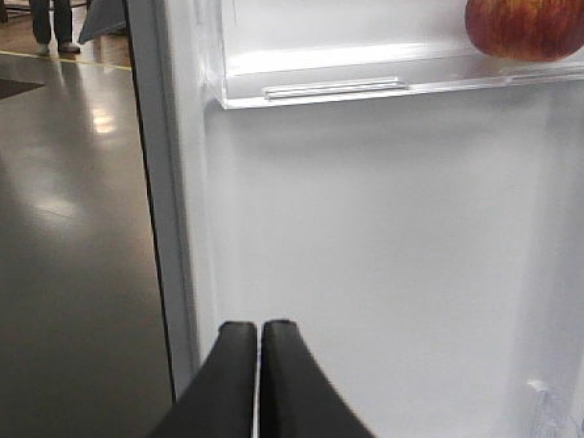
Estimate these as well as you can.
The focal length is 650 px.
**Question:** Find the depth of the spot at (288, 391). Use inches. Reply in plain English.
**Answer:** Around 3.6 inches.

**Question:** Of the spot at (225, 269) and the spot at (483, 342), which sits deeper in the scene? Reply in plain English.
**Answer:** The more distant is the spot at (483, 342).

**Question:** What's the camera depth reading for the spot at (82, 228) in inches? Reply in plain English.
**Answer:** 104.2 inches, roughly.

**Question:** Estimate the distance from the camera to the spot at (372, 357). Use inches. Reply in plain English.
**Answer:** Close to 20.9 inches.

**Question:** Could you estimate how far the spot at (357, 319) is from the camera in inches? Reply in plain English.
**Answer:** Estimated at 20.1 inches.

